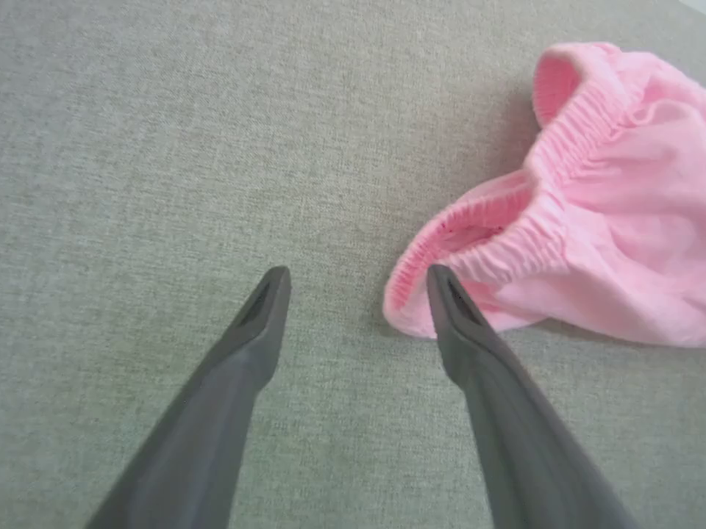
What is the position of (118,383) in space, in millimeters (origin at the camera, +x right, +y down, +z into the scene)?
(-74, 38, 111)

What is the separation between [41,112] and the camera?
123mm

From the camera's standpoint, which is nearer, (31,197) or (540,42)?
(31,197)

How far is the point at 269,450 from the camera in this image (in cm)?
12.0

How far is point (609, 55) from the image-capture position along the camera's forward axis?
0.140 metres

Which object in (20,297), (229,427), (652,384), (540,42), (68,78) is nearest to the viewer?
(229,427)

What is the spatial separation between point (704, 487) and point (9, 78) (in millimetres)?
340

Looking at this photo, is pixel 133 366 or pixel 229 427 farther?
pixel 133 366

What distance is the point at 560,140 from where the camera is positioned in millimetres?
120

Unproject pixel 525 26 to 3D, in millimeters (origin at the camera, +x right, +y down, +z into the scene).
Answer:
(105, -145, 212)

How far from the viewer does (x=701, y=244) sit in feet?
0.419

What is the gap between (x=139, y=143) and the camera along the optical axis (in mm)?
128

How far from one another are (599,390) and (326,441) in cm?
11.9

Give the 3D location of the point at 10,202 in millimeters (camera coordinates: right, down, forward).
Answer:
(-116, -21, 113)

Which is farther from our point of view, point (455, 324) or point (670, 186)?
point (670, 186)

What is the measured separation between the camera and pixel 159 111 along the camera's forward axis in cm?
13.4

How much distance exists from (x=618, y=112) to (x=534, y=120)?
0.067 m

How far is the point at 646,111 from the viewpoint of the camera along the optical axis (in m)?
0.127

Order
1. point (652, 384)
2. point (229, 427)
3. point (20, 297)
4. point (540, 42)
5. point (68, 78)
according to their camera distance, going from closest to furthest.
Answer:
1. point (229, 427)
2. point (20, 297)
3. point (68, 78)
4. point (652, 384)
5. point (540, 42)

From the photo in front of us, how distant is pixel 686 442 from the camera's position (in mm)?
162

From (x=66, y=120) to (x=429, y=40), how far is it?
171 millimetres

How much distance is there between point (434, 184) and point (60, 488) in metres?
0.170

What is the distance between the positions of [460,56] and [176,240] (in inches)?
6.64
